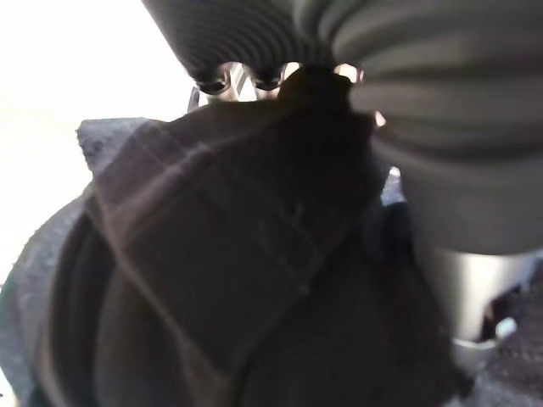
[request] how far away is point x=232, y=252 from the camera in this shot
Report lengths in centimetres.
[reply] Roughly 7.9 centimetres.
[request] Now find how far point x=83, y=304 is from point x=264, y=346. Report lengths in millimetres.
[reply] approx 57 millimetres
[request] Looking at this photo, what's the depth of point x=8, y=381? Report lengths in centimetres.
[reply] The depth is 8.6 centimetres.
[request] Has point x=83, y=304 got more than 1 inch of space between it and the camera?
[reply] Yep.
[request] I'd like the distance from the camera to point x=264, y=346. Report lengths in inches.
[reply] Somewhere near 2.9 inches.
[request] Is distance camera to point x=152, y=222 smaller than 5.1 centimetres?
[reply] Nope.
